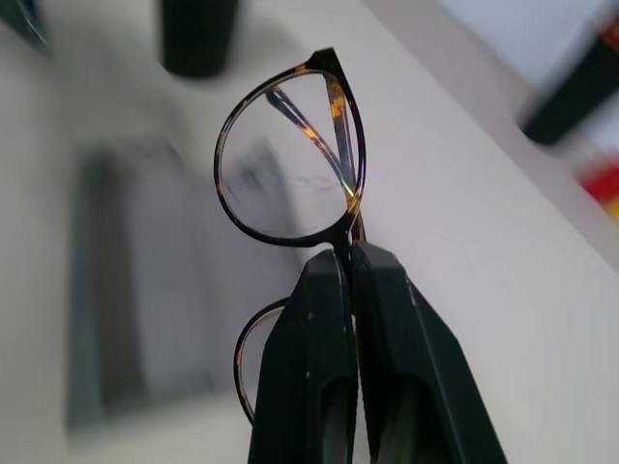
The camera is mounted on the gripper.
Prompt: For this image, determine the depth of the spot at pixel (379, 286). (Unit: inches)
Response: Around 2.8 in

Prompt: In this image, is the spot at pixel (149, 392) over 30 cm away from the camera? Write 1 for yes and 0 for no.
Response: 0

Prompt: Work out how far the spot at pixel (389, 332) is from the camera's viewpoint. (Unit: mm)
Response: Around 63 mm

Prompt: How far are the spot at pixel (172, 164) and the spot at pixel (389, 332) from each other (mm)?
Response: Around 237 mm

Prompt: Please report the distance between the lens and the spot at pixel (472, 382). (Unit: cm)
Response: Around 6.1 cm

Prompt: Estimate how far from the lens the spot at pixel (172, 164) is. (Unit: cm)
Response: Around 26.6 cm

